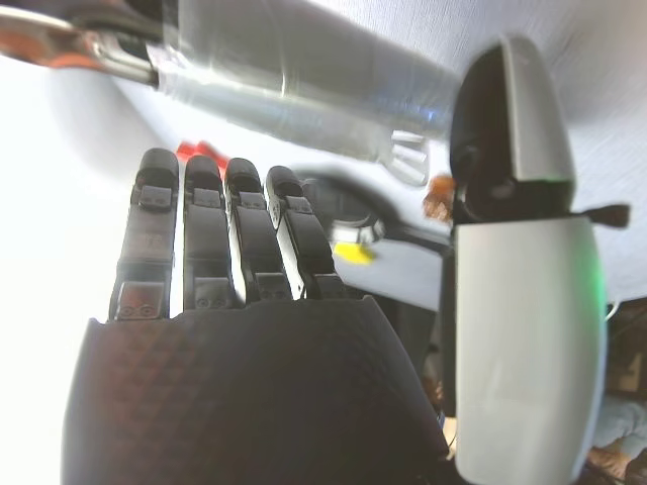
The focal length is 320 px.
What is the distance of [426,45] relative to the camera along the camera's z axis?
16.2cm

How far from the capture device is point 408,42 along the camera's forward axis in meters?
0.164

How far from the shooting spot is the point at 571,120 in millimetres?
173
